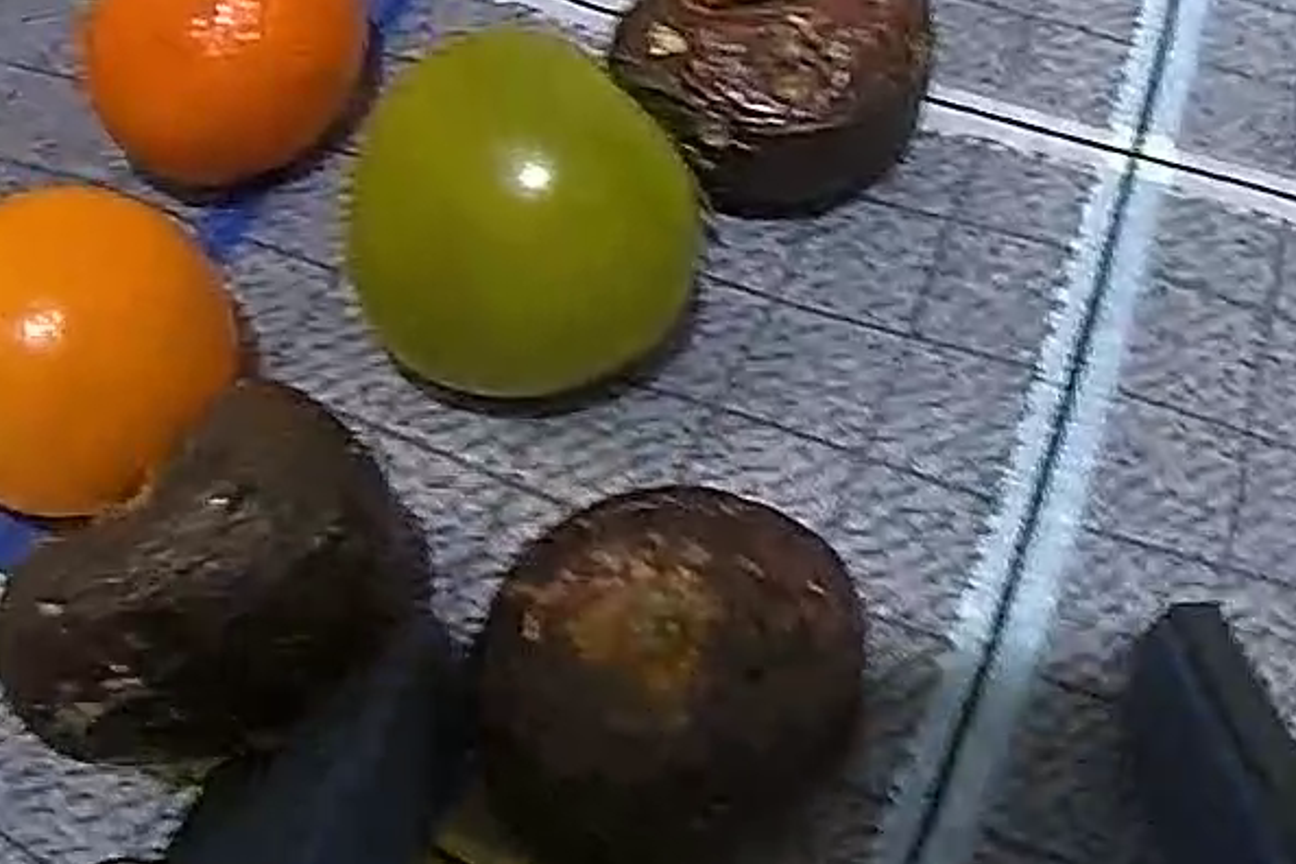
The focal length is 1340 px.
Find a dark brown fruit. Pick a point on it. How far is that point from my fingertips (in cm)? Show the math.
Where the fingertips would meet: at (786, 647), depth ≈ 12.9 cm
Dark brown fruit: at (670, 681), depth ≈ 10.1 cm
Forward = object depth - fingertip depth = 10.1 - 12.9 = -2.8 cm
Right of the fingertips ≈ -0.9 cm
Down from the fingertips ≈ -0.5 cm
Total distance = √(forward² + right² + down²) = √((-2.8)² + (-0.9)² + (-0.5)²) = 3.0 cm
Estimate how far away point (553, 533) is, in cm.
11.3
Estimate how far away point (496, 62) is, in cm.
12.8
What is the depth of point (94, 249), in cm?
12.2
